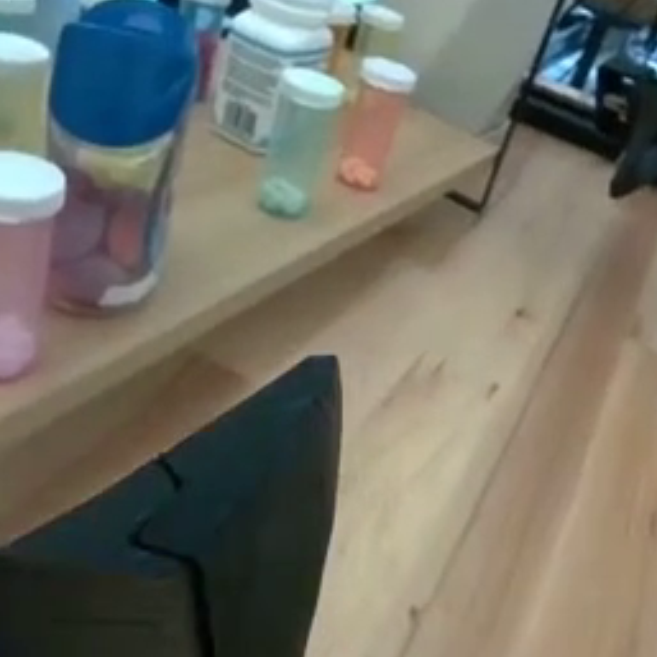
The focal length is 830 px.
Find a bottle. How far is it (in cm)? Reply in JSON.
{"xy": [6, 182], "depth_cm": 20.9}
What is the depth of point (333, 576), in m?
0.269
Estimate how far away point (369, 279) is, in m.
0.434
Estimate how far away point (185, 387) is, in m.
0.324
